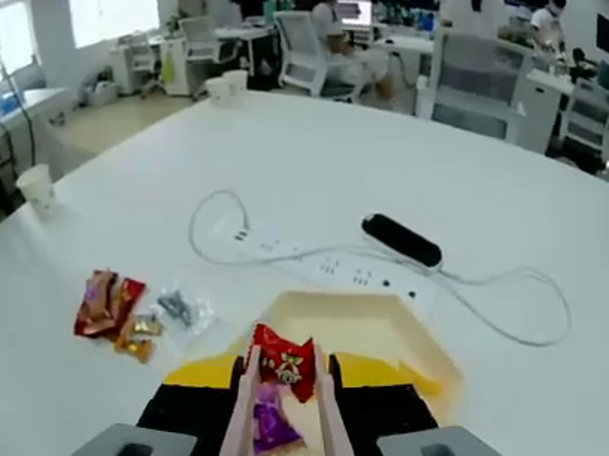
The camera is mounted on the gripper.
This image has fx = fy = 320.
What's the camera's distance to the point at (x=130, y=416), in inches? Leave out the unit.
8.8
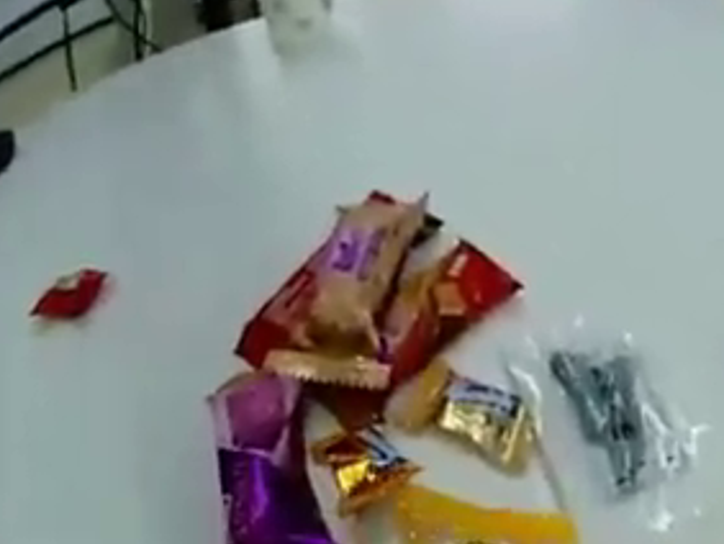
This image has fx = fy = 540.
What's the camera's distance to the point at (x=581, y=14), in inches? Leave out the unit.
16.9
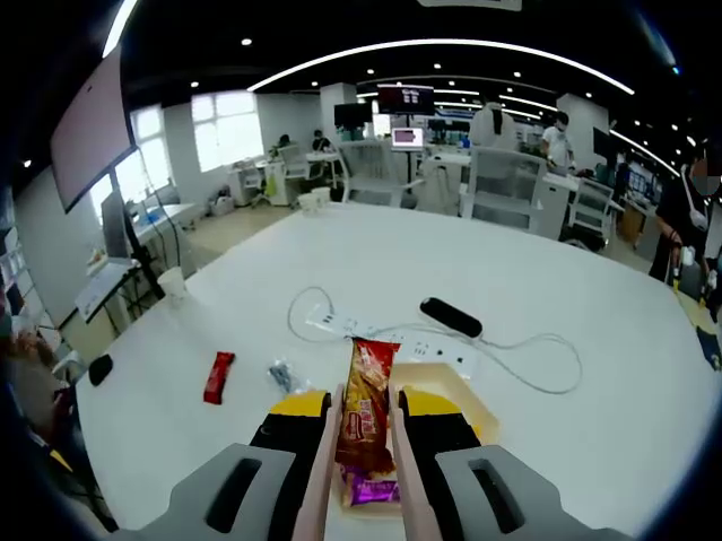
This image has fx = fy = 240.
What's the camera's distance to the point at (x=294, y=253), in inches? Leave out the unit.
25.2
